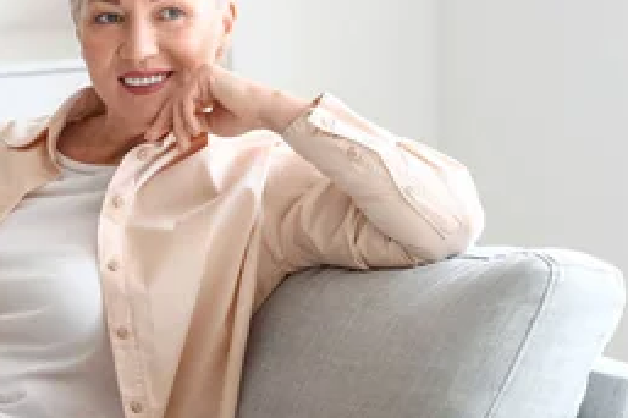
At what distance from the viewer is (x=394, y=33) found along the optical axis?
4415 millimetres

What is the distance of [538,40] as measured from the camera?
4.19 m

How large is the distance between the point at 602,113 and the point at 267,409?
5.34 feet

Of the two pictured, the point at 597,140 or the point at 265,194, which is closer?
the point at 265,194

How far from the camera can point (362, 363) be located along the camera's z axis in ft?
8.17

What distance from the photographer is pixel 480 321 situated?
95.0 inches

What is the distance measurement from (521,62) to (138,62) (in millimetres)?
1683

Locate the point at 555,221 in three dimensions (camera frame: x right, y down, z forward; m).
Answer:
(0.42, 0.02, 4.20)

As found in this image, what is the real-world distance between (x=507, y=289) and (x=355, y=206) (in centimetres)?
22

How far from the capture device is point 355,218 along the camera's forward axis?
2563mm

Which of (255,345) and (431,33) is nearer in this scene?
(255,345)

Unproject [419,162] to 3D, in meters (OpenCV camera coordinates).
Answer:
(0.11, -0.05, 2.48)

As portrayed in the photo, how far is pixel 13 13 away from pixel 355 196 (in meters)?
2.21

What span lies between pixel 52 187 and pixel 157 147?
0.15 metres

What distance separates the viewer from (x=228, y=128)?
2.66 m

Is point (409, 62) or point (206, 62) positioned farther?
point (409, 62)

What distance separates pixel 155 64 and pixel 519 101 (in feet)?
5.50

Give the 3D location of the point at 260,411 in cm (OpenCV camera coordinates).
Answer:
(-6, 22, 258)

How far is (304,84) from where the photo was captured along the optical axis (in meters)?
4.36

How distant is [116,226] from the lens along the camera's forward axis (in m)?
2.65

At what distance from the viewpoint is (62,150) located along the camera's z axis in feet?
9.25
